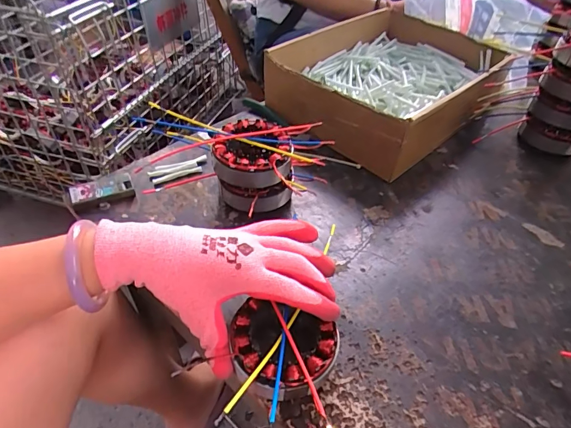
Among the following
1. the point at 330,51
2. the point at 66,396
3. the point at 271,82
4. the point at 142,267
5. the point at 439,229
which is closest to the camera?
the point at 142,267

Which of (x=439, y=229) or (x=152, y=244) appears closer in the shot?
(x=152, y=244)

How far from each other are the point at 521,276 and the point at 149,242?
0.372 meters

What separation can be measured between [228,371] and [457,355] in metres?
0.199

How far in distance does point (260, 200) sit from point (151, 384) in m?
0.279

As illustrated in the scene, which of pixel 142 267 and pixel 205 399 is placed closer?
pixel 142 267

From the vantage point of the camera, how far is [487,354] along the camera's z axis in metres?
0.348

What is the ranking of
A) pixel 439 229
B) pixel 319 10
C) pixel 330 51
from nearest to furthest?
pixel 439 229, pixel 330 51, pixel 319 10

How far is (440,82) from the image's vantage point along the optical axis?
62.4cm

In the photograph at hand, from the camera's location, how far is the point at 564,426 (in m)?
0.310

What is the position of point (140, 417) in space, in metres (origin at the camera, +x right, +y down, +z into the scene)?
(-0.296, 0.417, 0.813)

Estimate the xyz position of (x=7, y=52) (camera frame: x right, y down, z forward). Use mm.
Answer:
(-836, -486, 1222)

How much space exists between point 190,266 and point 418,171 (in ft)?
1.180

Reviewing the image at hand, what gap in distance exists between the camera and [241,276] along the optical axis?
296 mm

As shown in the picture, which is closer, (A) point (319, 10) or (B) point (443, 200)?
(B) point (443, 200)

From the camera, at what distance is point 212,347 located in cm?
30.6

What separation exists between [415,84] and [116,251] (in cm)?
51.2

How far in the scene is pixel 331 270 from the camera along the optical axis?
1.135ft

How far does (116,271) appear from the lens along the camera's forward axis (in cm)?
28.2

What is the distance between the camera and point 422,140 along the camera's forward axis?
0.509m

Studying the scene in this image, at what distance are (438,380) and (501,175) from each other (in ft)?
1.080

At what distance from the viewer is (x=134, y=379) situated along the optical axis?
18.16 inches

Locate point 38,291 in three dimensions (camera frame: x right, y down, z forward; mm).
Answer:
(-170, 54, 278)
